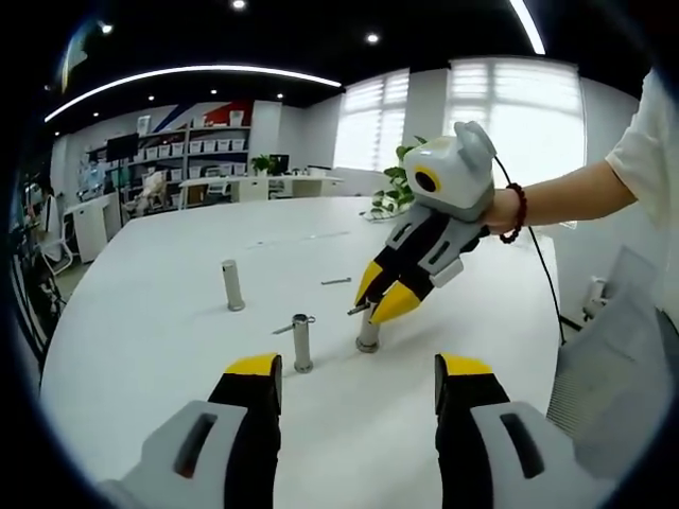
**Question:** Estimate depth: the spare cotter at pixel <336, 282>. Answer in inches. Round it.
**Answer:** About 14 in from the camera.

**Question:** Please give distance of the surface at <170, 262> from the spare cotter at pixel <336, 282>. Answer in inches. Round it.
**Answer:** About 14 in.

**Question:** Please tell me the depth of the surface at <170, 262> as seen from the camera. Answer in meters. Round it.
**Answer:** Depth: 0.34 m.

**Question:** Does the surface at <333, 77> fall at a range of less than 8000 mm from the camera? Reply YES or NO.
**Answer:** YES

